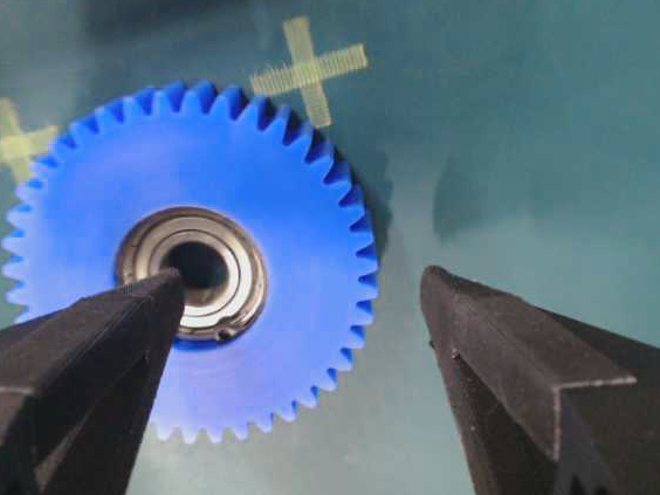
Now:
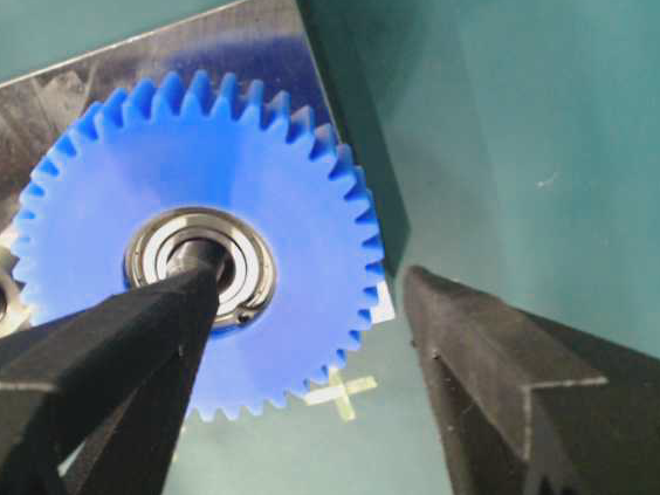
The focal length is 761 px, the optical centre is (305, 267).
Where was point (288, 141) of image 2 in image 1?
moved
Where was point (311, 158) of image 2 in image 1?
moved
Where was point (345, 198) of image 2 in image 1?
moved
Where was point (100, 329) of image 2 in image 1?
on the gripper
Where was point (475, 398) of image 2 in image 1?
on the gripper
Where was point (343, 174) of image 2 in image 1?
moved
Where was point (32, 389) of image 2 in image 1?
on the gripper
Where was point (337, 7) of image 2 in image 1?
out of view
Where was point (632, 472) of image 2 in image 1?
on the gripper
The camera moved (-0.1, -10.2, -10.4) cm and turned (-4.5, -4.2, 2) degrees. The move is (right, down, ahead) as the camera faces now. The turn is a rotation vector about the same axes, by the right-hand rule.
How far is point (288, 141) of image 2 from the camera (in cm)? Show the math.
Same point in image 1: it moved, so can't triangulate
Estimated depth ≈ 15.9 cm
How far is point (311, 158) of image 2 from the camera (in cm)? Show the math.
Same point in image 1: it moved, so can't triangulate
Estimated depth ≈ 16.1 cm
